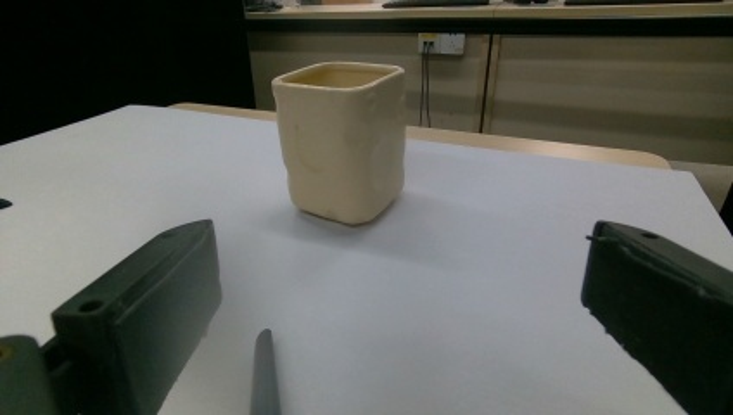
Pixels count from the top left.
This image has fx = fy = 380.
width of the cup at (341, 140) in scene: 9.5 cm
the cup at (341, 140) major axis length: 13.4 cm
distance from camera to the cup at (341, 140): 25.5 cm
